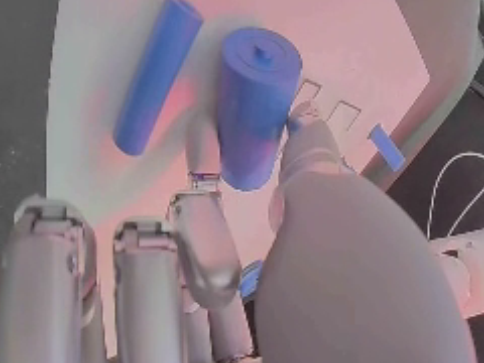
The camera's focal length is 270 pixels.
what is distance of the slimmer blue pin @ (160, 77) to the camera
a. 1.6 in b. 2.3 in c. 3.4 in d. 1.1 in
c. 3.4 in
